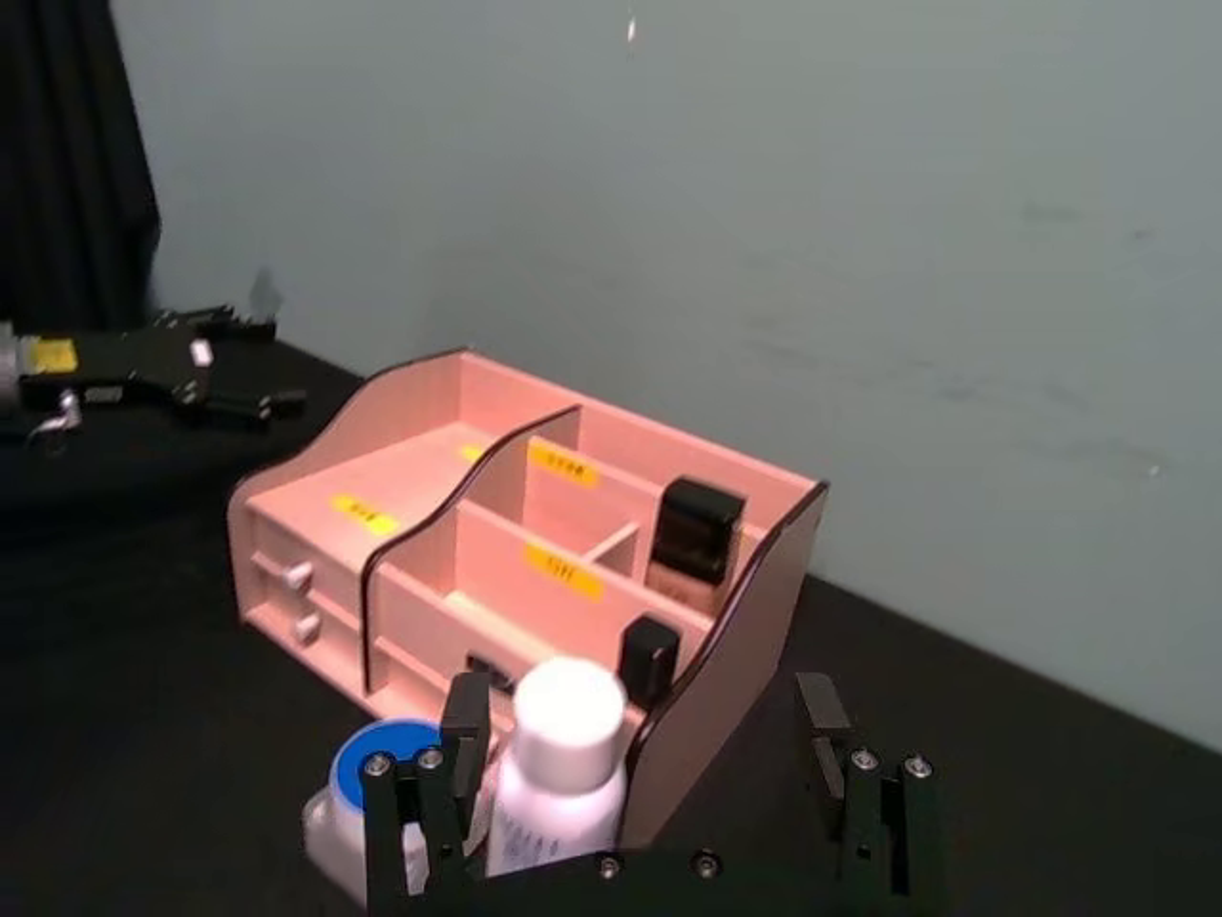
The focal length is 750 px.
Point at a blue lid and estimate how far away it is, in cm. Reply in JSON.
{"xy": [401, 736], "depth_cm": 32.5}
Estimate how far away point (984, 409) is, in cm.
49.1
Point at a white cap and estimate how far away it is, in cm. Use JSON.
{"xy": [569, 702], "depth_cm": 23.6}
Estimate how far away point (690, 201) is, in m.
0.561
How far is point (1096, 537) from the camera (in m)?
0.477
